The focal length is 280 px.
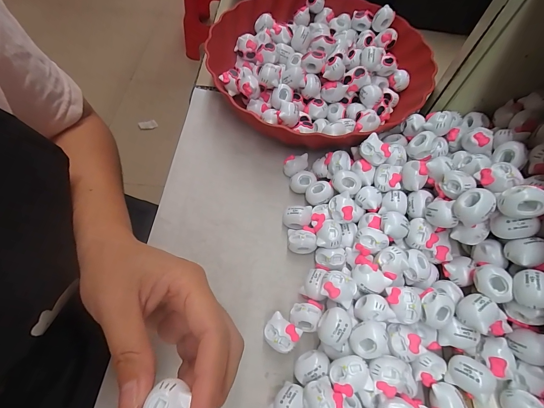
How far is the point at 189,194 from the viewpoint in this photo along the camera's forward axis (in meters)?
0.276

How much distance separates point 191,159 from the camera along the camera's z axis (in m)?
0.296

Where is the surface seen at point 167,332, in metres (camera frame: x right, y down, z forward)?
(-0.064, 0.079, 0.169)

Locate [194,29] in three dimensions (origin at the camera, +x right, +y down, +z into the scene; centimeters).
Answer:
(-41.0, -91.9, 149.6)

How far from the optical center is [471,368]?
182 millimetres

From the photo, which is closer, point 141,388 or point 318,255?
point 141,388

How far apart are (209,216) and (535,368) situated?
0.260m

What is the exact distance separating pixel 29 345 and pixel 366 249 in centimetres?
24.5

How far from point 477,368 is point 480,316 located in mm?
33

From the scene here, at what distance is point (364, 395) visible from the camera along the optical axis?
18.5cm

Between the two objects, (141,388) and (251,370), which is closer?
(141,388)

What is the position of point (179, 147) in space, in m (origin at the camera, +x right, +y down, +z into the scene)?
(-0.099, -0.060, 0.300)

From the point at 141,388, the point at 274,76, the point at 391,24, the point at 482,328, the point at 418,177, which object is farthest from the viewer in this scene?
the point at 391,24

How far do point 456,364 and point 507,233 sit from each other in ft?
0.311

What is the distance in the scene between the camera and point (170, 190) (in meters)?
0.275

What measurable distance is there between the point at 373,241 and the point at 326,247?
0.037 meters

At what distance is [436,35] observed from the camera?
0.411 meters

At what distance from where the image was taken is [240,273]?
0.238m

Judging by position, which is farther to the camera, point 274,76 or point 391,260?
point 274,76

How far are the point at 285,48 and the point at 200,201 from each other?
201mm

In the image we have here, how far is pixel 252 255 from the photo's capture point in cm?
24.7

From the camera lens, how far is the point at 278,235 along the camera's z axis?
25.9 centimetres

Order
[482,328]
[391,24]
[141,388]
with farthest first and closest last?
[391,24] → [482,328] → [141,388]
